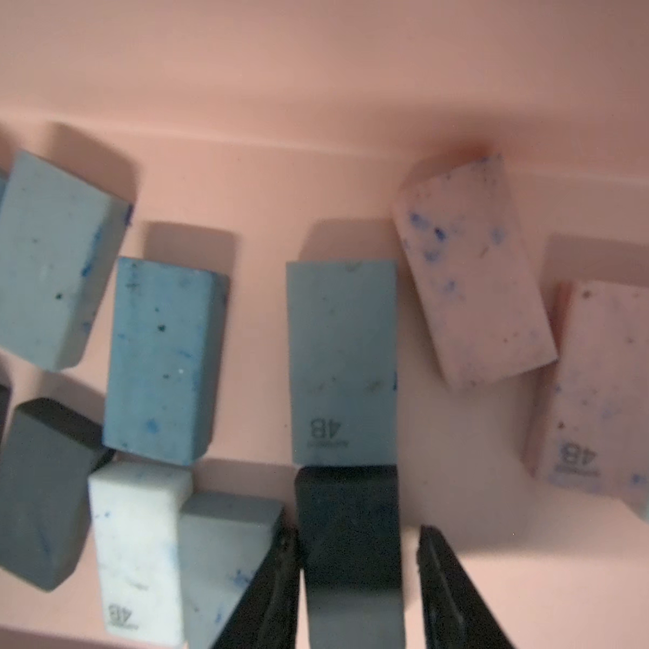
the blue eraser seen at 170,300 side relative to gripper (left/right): Left.
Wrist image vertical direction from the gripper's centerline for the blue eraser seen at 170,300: Up.
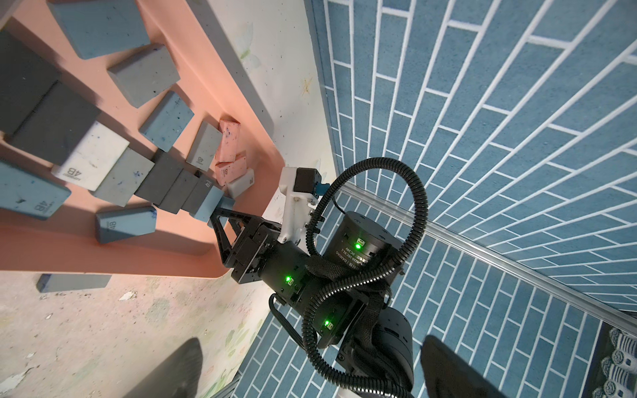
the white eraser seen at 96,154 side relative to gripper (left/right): Left.
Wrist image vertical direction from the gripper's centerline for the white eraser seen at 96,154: Up.
